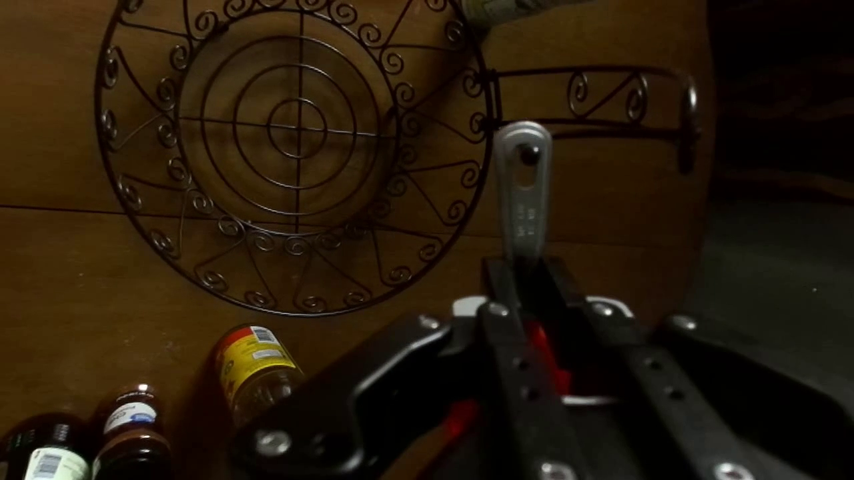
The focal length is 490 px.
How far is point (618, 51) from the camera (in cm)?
67.5
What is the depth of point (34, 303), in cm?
39.7
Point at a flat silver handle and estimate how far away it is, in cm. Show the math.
Pixel: (524, 194)
Opposite edges: (523, 121), (523, 257)
Size in pixels = 257 - 121 = 136 px
Actual size ≈ 4.4 cm
Depth = focal length × actual size / size in pixels = 490 × 4.4 / 136 = 15.9 cm
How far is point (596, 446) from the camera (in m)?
0.085
